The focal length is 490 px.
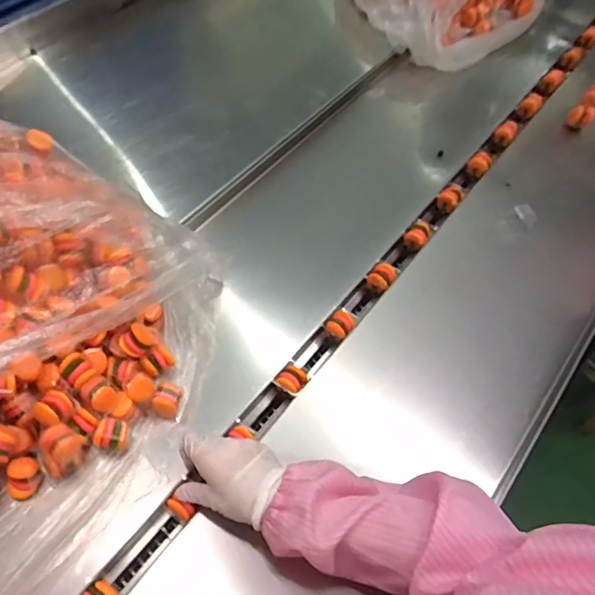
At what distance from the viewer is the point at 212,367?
5.359ft

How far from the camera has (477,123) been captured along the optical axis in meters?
1.16

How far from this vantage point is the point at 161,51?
2.52 metres

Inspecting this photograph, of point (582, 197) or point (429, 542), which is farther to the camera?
point (582, 197)

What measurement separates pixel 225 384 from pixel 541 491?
113.7 centimetres

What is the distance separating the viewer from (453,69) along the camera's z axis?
39.63 inches

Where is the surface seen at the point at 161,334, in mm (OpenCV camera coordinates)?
(-166, 49, 570)

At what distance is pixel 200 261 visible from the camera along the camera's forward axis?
1.907 feet

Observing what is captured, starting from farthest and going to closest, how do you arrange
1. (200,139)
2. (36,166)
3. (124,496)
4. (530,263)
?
(200,139) > (530,263) > (36,166) > (124,496)

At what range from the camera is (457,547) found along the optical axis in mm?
367

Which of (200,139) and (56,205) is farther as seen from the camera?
(200,139)

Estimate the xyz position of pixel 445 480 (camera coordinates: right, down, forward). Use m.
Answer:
(0.127, 0.165, 0.427)

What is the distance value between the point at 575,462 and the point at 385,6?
1398 mm

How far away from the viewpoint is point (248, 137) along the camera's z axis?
2470 mm

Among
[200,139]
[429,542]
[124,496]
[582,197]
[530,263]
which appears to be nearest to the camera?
[429,542]

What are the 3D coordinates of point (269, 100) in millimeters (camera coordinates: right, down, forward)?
(-150, -801, 2311)

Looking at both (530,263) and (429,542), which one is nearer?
(429,542)

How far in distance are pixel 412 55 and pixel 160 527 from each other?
911 millimetres

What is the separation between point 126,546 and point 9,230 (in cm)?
32.5

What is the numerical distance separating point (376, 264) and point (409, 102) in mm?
399

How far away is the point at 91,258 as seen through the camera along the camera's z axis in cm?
53.0

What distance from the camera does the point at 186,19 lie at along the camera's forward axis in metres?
2.40
